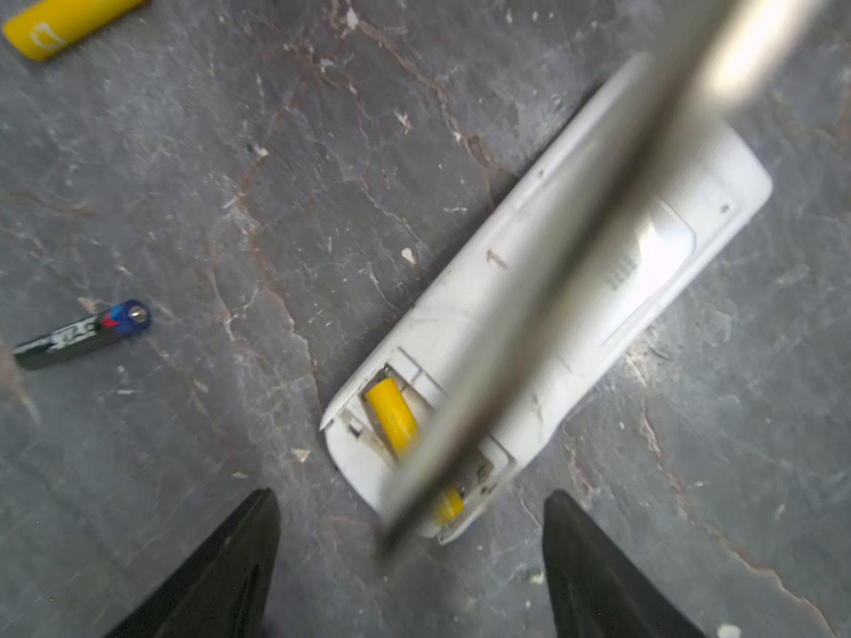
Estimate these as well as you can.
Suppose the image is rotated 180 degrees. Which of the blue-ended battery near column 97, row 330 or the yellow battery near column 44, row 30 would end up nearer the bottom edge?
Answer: The yellow battery.
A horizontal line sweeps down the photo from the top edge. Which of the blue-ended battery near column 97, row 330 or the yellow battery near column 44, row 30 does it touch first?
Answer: The yellow battery.
